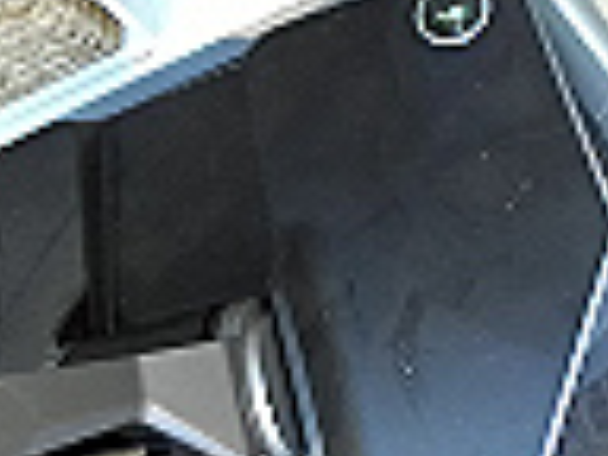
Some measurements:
<question>Judge whether the spot at pixel (231, 167) lies more than 1000 mm away from the camera. Reply YES or NO.</question>
<answer>NO.</answer>
<question>Which is nearer to the camera, would you say: the spot at pixel (72, 15) or the spot at pixel (186, 294)?</question>
<answer>The spot at pixel (186, 294).</answer>
<question>Okay, the spot at pixel (15, 186) versus the spot at pixel (174, 446): which one's closer to the camera?</question>
<answer>The spot at pixel (174, 446).</answer>
<question>If I'm looking through this camera, how far away is the spot at pixel (560, 275) in mm?</question>
<answer>389 mm.</answer>
<question>What's the length of the vector from the spot at pixel (15, 186) to the spot at pixel (294, 395) in mm?</question>
<answer>375 mm.</answer>
<question>Tell me the distance from the viewpoint to the spot at pixel (294, 395). I need it in mm.</question>
<answer>384 mm.</answer>
<question>need distance the spot at pixel (186, 294) to the spot at pixel (560, 275)
I need it in mm.</question>
<answer>295 mm.</answer>
